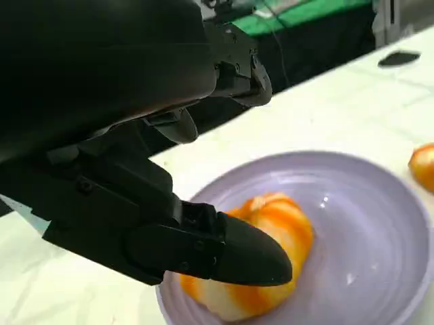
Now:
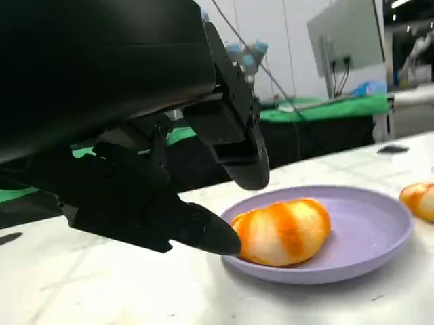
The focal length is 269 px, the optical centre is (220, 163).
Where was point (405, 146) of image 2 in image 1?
[415, 51]
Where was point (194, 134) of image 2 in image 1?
hidden
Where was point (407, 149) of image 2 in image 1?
[417, 55]
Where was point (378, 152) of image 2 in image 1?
[380, 65]
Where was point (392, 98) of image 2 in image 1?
out of view
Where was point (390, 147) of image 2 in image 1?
[395, 54]
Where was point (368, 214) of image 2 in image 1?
[367, 199]
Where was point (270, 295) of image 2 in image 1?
out of view
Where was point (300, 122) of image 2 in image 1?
[281, 31]
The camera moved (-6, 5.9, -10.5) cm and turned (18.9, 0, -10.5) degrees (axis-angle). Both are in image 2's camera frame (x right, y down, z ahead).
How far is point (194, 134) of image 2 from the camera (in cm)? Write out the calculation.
Match in image 1: hidden, so can't triangulate
Depth by eye ≈ 86.7 cm
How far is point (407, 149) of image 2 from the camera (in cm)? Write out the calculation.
Match in image 1: (417, 55)
Lens distortion: small
Corrected for the turn = (417, 55) rotated by (-18.9, 0, 10.5) degrees = (415, 183)
Parallax in y = 183 - 149 = 34 px
Pixels from centre = 183 - 163 = 20 px
Depth = (focal length × move down - pixels from centre × move ahead) / parallax = (269 × 5.9 - 20 × (-10.5)) / 34 = (1587.1 - (-210)) / 34 = 1797.1 / 34 = 52.9 cm
